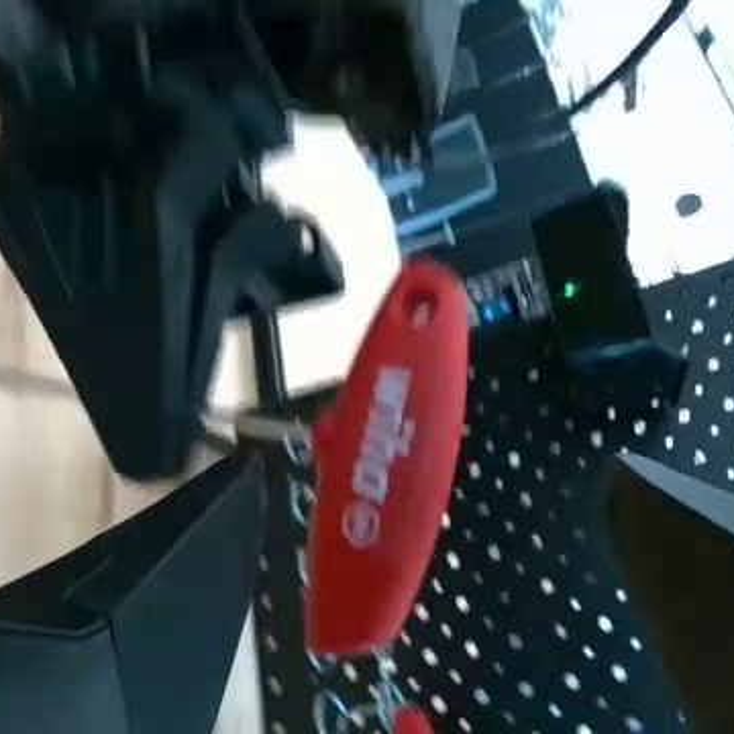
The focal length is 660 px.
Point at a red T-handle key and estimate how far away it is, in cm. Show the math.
Pixel: (390, 429)
Endpoints: (356, 652), (412, 263)
Apparent size = √((412 - 356)² + (652 - 263)²) = 393 px
Actual size ≈ 7.3 cm
Depth = focal length × actual size / apparent size = 660 × 7.3 / 393 = 12.3 cm
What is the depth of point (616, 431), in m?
0.383
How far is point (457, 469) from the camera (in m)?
0.409
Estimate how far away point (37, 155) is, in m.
0.133
